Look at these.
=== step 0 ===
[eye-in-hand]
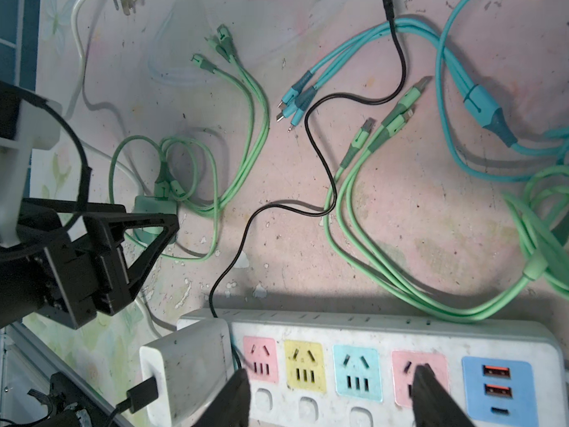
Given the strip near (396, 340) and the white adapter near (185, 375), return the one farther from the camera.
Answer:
the white adapter
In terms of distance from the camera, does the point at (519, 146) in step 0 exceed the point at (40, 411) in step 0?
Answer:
no
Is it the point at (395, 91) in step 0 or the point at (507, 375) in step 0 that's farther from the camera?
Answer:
the point at (395, 91) in step 0
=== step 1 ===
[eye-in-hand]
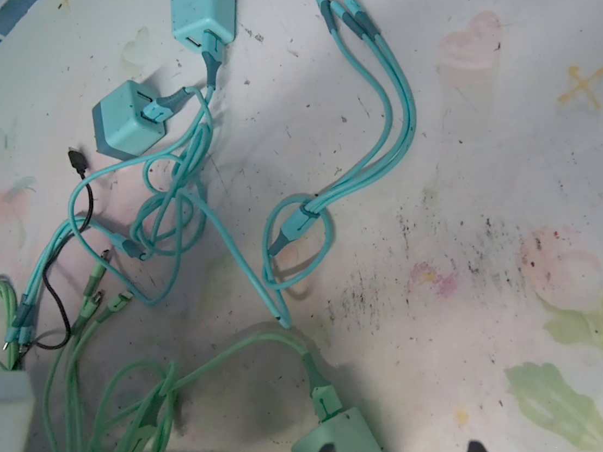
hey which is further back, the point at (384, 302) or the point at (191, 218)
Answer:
the point at (191, 218)
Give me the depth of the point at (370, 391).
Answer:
approx. 207 millimeters
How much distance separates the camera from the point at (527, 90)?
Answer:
approx. 182 millimeters
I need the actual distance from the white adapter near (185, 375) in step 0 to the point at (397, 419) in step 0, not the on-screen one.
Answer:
approx. 149 millimeters
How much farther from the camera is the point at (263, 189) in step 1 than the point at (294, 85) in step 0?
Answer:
37 millimeters
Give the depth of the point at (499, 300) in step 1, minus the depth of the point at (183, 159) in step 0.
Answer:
-157 millimeters
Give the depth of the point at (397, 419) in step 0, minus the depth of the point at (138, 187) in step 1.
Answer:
-183 millimeters
